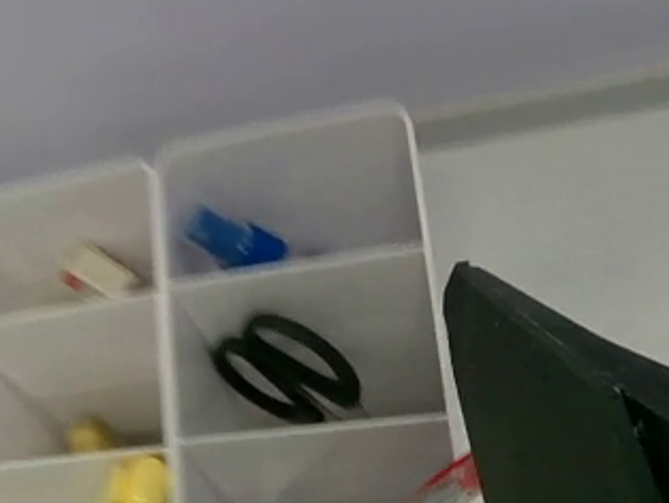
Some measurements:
camera-to-eraser located at [99, 270] distance: 13.7 inches
distance the tray located at [167, 307] to the surface at [229, 347]: 1.2 inches
camera-to-yellow marker located at [125, 499] distance: 11.1 inches
depth reading for the tray located at [167, 307]: 11.8 inches
more distant: the surface at [229, 347] or the surface at [627, 125]: The surface at [627, 125]
distant one of the surface at [338, 471], the surface at [661, 401]: The surface at [338, 471]
distance from camera to the surface at [206, 379]: 12.4 inches
